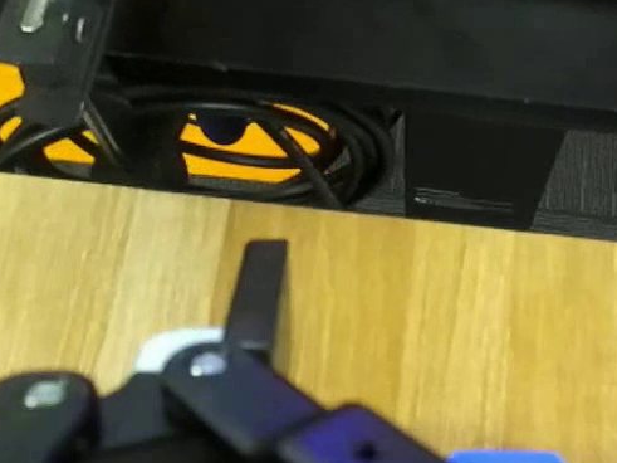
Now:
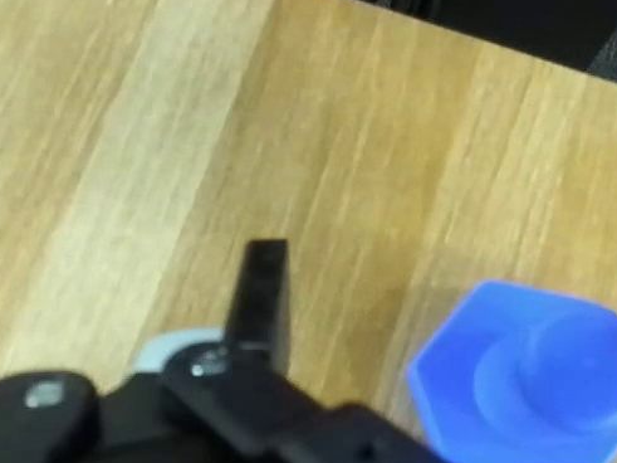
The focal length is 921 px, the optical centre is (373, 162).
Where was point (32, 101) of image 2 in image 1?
[31, 364]
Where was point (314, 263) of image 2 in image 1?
hidden
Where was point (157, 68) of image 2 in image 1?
[135, 310]
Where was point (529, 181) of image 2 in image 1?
[481, 343]
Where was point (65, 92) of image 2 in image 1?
[59, 349]
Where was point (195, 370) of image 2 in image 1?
on the gripper
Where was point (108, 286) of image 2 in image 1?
out of view
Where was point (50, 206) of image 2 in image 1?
hidden
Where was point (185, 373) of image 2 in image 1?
on the gripper
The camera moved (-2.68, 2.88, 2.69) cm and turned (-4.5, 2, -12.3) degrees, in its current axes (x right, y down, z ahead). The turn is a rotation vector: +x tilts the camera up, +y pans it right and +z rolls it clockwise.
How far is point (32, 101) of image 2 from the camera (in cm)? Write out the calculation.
Same point in image 1: (31, 364)
Lens distortion: small
With the camera's turn undone = (31, 364) rotated by (4.5, -2, 12.3) degrees = (-30, 211)
Parallax in y = 211 − 101 = 110 px
Pixels from centre = 211 − 162 = 49 px
Depth = (focal length × move down − pixels from centre × move ahead) ÷ parallax = (921 × 2.88 − 49 × 2.69) ÷ 110 = (2652.48 − 131.81) ÷ 110 = 2520.67 ÷ 110 = 22.9 cm
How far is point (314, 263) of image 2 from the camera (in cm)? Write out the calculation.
Same point in image 1: hidden, so can't triangulate
Depth by eye ≈ 21.7 cm
